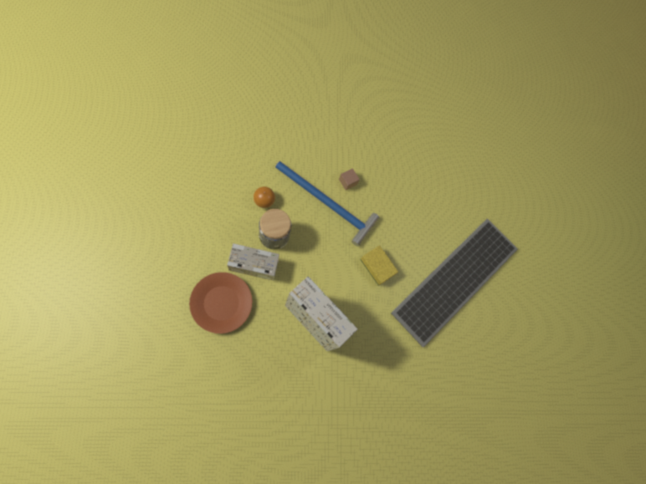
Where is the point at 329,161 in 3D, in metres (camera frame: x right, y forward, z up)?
(0.019, 1.408, 0.248)

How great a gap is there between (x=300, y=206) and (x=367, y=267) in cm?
26.8

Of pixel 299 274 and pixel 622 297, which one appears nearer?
pixel 299 274

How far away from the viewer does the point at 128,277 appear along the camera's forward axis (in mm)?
1235

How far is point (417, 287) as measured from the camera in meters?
1.321

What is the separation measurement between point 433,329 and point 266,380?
485 mm

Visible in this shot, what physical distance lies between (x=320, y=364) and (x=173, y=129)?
815 mm

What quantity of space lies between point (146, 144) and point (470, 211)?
100.7 centimetres

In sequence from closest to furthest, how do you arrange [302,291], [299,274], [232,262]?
[302,291], [232,262], [299,274]

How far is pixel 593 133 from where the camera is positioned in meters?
1.568

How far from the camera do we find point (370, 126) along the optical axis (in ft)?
4.794

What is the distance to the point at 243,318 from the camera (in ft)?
4.028

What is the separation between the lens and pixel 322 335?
1120 mm

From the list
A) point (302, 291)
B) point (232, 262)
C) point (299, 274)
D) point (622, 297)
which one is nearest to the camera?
point (302, 291)

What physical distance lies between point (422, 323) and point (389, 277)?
16.1cm

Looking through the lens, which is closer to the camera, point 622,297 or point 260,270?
point 260,270

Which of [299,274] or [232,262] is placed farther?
[299,274]

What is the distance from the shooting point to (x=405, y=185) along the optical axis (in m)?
1.420

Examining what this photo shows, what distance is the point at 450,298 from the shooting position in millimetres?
1324

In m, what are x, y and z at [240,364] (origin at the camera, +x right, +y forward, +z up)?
(-0.219, 1.211, -0.328)

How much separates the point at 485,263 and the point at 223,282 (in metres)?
0.769

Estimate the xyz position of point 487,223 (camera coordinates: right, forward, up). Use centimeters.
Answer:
(50.4, 140.2, 5.6)

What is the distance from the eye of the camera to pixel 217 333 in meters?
1.206
